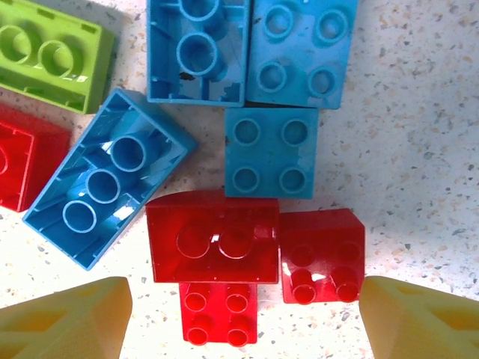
Straight-line distance, the upturned red brick at pixel column 213, row 235 to the long upturned blue brick at pixel column 105, row 176: five centimetres.
Measured across, the square red brick at pixel column 322, row 253 comes to three centimetres.
distance from the small studs-up red brick at pixel column 219, row 314 to the square red brick at pixel column 322, row 253 is roughly five centimetres
The real width of the small studs-up red brick at pixel column 219, row 314 is roughly three centimetres.
Edge to edge, the square blue brick at pixel column 271, row 153 spans three centimetres.
